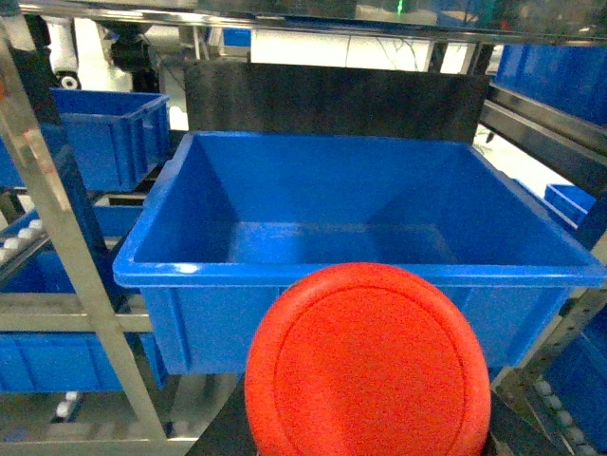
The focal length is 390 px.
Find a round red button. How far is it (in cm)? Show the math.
Location: (369, 365)
Endpoints: (248, 359), (485, 359)
Size in the image = 485 - 248 = 237 px
Actual size ≈ 4.1 cm
Distance from the camera = focal length * actual size / size in the image = 390 * 4.1 / 237 = 6.7 cm
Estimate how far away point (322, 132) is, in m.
0.64
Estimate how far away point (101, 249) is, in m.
0.46
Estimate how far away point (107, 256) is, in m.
0.48
